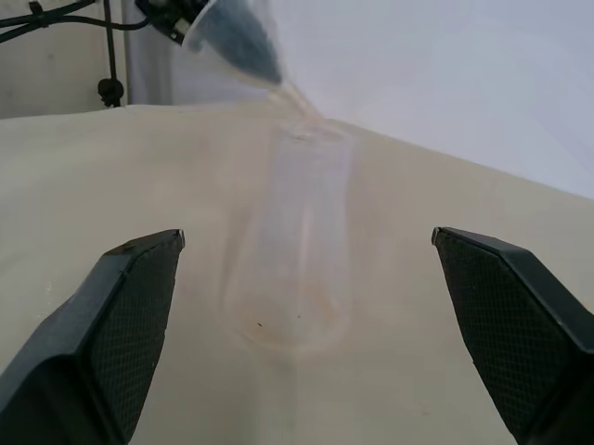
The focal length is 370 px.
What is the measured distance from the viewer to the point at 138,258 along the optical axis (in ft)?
0.24

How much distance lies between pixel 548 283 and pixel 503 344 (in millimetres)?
15

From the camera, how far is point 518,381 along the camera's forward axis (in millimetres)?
67

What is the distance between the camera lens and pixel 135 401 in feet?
0.23

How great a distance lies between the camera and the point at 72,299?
6.3 centimetres

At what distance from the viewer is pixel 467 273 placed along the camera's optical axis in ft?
0.28

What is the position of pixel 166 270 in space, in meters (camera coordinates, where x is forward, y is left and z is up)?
(0.089, 0.031, -0.012)

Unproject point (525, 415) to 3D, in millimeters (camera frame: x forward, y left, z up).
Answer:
(65, -42, -35)

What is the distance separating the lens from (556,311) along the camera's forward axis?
2.40 inches

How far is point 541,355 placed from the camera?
6.2 cm

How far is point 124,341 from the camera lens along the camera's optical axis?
6.7 cm

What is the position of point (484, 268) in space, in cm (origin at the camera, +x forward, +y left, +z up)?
(7.7, -4.1, -1.0)

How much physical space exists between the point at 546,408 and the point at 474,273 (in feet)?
0.09

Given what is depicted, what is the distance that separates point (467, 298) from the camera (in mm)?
85

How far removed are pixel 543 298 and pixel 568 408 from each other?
17 millimetres

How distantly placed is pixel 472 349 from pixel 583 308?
0.03m

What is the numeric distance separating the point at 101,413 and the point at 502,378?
74 mm
